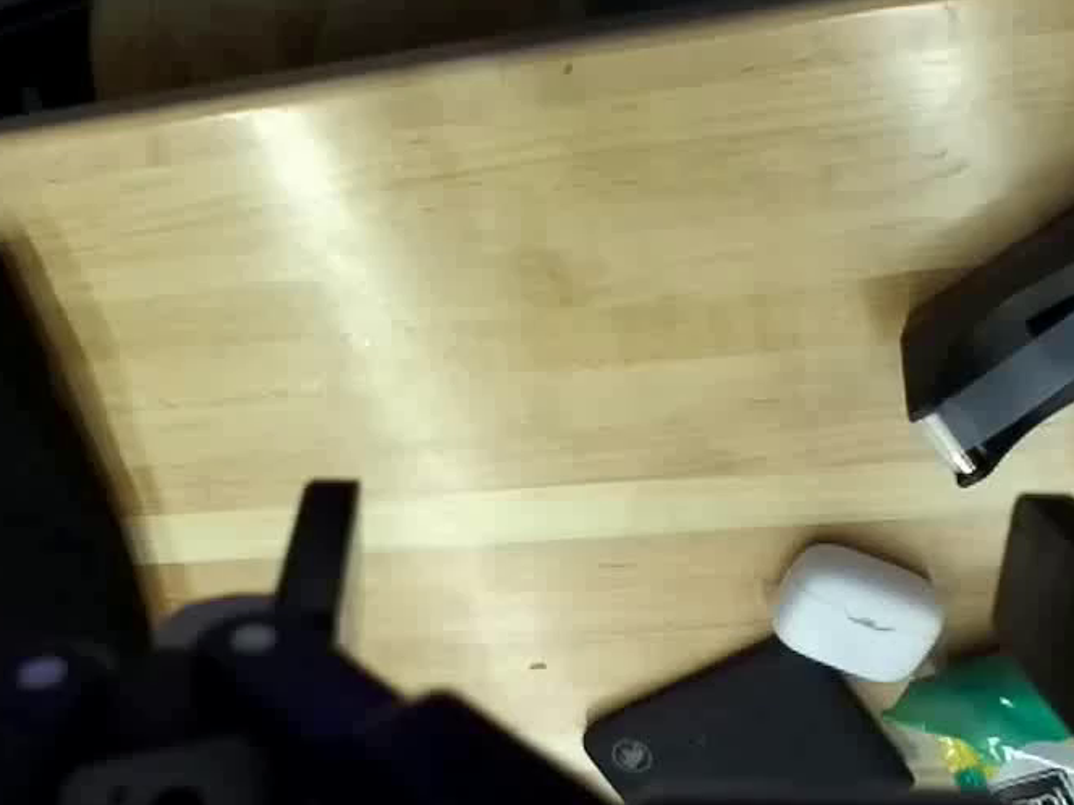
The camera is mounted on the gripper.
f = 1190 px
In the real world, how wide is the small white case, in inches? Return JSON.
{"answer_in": 2.6}
